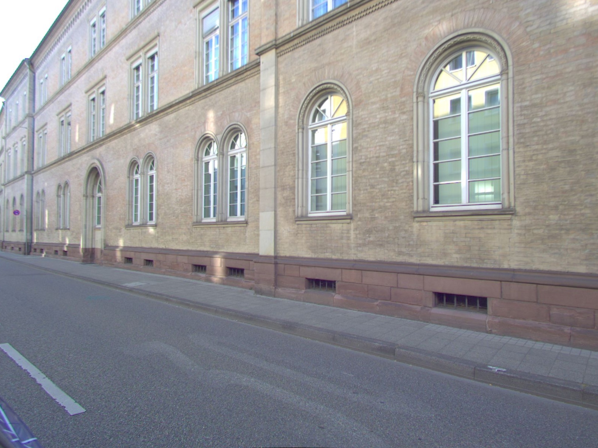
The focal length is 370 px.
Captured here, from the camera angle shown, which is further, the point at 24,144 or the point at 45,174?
the point at 24,144

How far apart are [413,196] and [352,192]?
4.24 ft

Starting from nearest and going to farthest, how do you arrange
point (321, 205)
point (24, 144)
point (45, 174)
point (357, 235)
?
point (357, 235) → point (321, 205) → point (45, 174) → point (24, 144)

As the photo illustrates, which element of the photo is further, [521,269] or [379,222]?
[379,222]

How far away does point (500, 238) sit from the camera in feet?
18.3

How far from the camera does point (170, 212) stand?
13.1m

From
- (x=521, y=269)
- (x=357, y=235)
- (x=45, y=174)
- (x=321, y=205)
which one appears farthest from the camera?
(x=45, y=174)

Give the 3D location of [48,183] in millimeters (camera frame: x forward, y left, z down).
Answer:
(24423, 16545, -2629)

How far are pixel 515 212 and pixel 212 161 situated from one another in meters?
8.76

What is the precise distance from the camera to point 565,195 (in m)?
5.05

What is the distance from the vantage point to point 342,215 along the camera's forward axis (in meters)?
7.70

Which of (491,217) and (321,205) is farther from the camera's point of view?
(321,205)

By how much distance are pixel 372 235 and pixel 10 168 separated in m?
36.5

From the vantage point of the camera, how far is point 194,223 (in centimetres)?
1195

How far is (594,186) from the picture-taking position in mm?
4830

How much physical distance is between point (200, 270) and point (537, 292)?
9.35 m

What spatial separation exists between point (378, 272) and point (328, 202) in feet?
8.02

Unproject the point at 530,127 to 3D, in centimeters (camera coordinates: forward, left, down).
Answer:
(535, -331, -135)

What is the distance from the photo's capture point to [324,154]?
8873mm

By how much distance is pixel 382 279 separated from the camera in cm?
685

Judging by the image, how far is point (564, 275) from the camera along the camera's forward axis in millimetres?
5019

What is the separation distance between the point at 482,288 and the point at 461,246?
70 centimetres

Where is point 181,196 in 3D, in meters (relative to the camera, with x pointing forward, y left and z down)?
(12.51, 3.94, -0.89)
